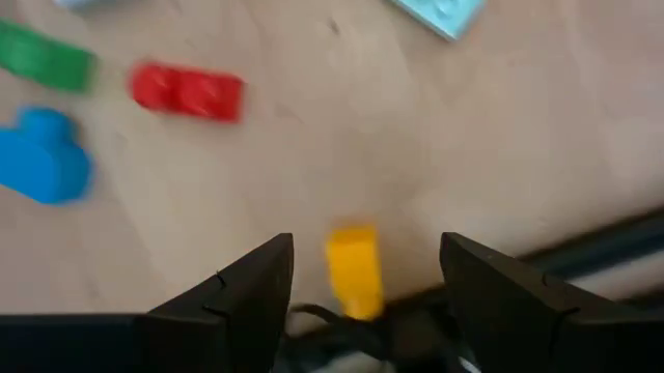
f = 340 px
> How far is the yellow block located at column 354, row 263 in front of your fingers, counting only the direction they point?
8.7 cm.
> Within 3 cm, is the end effector aimed at the yellow block located at column 354, row 263?
No.
> How far from the tips of my gripper is the blue block located at column 45, row 162?
24.2 cm.
